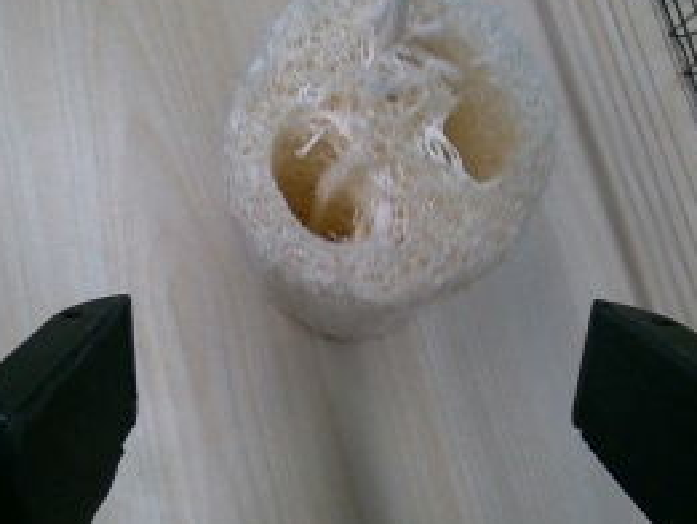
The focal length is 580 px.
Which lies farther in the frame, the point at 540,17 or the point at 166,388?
the point at 540,17

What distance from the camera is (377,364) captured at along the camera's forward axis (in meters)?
0.178

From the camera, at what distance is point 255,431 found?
17.2cm

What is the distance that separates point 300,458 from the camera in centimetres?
17.2

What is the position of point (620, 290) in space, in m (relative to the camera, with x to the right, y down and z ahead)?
(0.084, 0.009, 0.188)

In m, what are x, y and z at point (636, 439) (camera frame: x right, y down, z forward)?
(0.041, 0.026, 0.087)

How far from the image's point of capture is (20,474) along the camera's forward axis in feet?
0.196

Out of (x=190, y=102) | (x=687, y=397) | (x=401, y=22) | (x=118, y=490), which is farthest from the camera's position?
(x=190, y=102)

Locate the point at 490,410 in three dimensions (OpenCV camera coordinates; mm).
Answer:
(42, 45, 179)

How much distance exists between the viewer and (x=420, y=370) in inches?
7.05

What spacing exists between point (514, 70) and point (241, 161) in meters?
0.050

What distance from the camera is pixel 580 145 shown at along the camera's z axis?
194 millimetres

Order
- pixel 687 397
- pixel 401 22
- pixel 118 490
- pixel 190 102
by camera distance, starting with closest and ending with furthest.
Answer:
pixel 687 397, pixel 401 22, pixel 118 490, pixel 190 102

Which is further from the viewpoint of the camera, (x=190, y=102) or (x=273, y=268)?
(x=190, y=102)

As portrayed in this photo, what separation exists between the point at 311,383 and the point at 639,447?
0.105 meters

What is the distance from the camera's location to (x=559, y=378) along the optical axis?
0.182 m

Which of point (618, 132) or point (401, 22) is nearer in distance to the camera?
point (401, 22)

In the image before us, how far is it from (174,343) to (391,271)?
9.5 centimetres

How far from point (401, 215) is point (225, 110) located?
10.3 centimetres

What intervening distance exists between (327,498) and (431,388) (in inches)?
1.79

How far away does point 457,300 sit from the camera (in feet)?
0.601

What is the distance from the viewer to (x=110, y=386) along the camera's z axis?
3.33 inches

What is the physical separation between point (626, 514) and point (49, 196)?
0.203 metres
